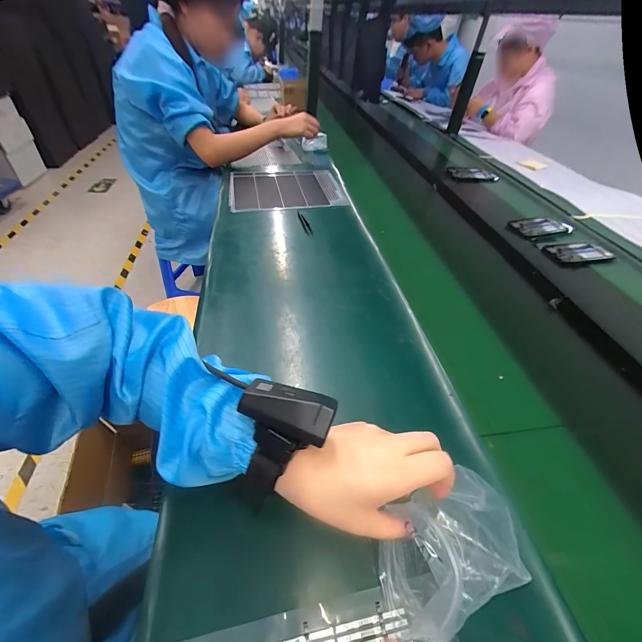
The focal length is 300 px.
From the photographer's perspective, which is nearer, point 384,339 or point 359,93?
point 384,339

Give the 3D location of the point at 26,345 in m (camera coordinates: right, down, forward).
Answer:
(-0.206, 0.017, 0.212)

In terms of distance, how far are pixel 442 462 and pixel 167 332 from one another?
255 millimetres

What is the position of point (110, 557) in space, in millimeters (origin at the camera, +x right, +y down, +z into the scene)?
(-246, 277, 355)

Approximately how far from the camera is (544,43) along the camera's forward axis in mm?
1444

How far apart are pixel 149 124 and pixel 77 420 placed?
101.5 centimetres

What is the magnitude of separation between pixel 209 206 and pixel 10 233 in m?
1.64

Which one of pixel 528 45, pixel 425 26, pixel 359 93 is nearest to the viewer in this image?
pixel 528 45

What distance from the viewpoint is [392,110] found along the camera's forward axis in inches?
80.40

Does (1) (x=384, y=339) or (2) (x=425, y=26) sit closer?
(1) (x=384, y=339)

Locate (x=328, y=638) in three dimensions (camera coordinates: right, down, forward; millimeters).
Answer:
(6, 257, 245)

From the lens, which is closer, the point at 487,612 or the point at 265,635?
the point at 265,635

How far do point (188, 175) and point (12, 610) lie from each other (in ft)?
3.60

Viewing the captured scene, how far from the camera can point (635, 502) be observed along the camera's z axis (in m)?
0.40

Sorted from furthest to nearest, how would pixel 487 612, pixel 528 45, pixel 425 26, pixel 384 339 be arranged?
pixel 425 26, pixel 528 45, pixel 384 339, pixel 487 612

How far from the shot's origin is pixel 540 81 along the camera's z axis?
1453mm

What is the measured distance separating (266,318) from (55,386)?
0.30 meters

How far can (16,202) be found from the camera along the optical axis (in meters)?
1.98

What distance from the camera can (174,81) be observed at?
2.734 ft

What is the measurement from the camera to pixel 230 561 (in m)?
0.29

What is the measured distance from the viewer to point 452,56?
6.721 ft

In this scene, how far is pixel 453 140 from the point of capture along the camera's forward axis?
1407 millimetres

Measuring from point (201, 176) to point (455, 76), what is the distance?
6.664 ft
